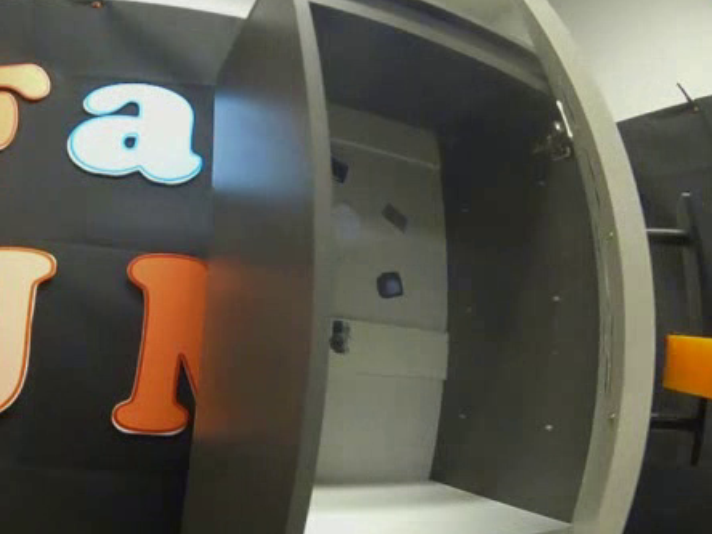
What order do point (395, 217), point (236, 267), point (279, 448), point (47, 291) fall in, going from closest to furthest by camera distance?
point (279, 448), point (236, 267), point (47, 291), point (395, 217)

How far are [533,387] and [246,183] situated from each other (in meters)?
0.444

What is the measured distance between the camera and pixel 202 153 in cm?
85.8

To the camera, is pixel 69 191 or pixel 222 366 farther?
pixel 69 191

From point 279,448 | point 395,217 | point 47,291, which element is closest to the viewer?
point 279,448

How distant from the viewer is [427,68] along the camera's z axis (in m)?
0.626

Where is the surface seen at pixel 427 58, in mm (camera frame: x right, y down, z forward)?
(118, -287, 595)

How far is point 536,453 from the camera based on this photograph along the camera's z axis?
0.585m

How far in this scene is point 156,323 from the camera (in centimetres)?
72.3

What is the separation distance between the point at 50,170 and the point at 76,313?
28.5 centimetres

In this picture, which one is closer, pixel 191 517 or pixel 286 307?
pixel 286 307

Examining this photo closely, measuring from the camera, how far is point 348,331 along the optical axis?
2.342ft

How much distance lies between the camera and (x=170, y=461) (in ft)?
2.225

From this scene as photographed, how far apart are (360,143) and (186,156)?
11.73 inches

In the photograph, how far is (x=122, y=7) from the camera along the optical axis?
0.905 meters

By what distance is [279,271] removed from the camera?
0.432 metres

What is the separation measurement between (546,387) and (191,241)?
1.907 feet

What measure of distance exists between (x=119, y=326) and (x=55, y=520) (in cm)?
36.1

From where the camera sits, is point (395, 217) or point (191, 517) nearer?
point (191, 517)

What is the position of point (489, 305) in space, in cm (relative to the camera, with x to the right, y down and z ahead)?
(19.9, 5.2, 73.6)

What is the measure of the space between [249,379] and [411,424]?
0.359 metres

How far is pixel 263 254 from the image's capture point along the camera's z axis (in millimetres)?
470

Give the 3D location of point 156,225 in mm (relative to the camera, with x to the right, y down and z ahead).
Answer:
(-313, -81, 778)
